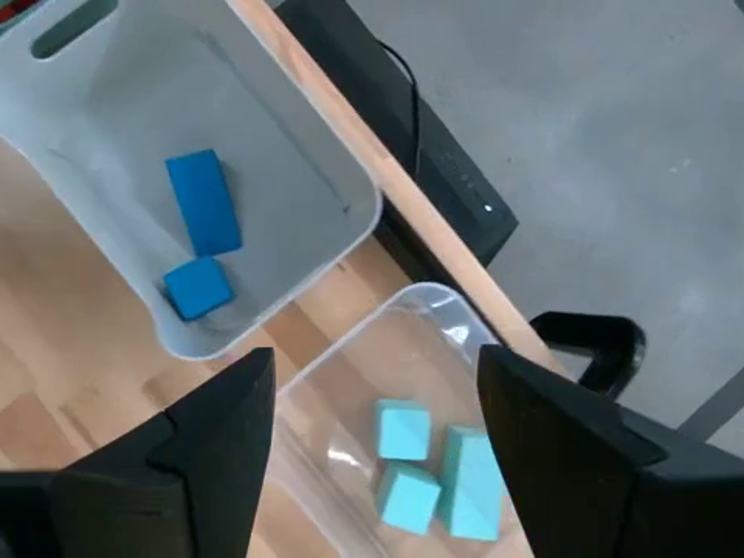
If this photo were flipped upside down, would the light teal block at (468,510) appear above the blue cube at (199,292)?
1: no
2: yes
2
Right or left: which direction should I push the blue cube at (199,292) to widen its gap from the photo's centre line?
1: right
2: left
2
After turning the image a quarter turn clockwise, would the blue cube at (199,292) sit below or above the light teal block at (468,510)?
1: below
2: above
2
